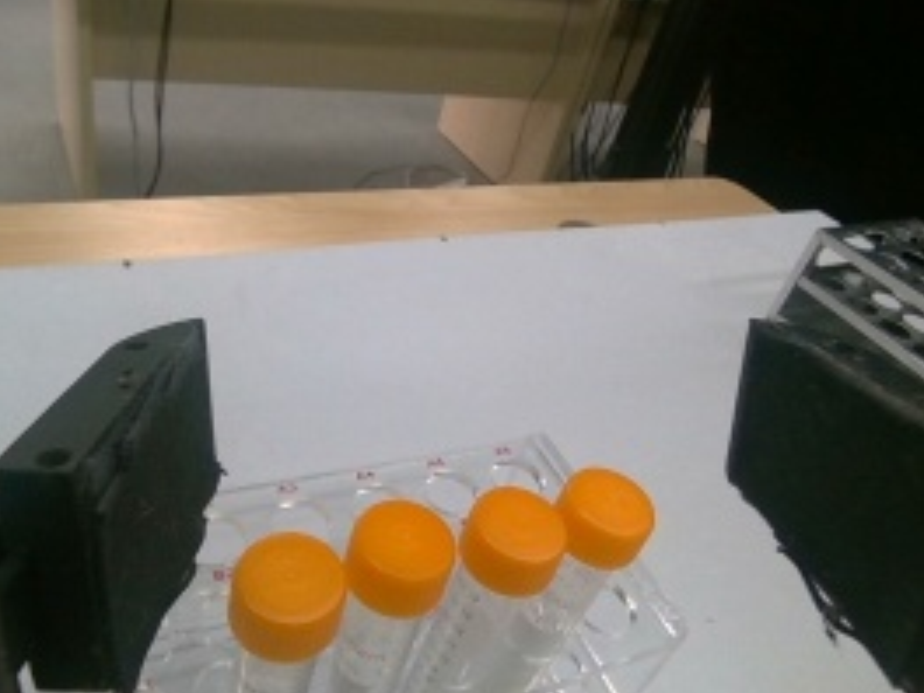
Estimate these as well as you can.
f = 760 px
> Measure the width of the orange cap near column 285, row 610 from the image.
approximately 19 mm
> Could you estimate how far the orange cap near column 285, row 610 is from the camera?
approximately 130 mm
